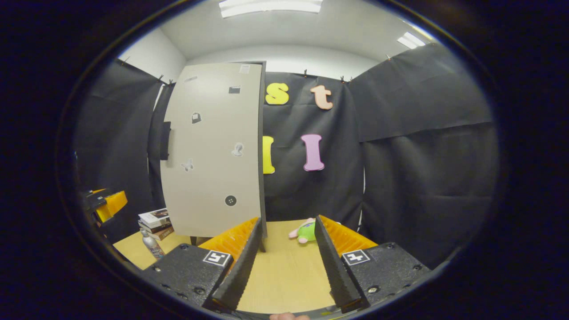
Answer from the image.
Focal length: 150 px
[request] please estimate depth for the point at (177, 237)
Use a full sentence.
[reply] The camera is separated from the point at (177, 237) by 44.5 centimetres.
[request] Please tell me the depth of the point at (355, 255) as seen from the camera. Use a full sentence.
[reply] In camera coordinates, the point at (355, 255) has a depth of 6.2 centimetres.
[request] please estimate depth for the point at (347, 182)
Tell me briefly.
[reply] The depth at the point at (347, 182) is 92.0 centimetres.
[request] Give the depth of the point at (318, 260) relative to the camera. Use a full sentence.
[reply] The point at (318, 260) has a depth from the camera of 41.9 centimetres.
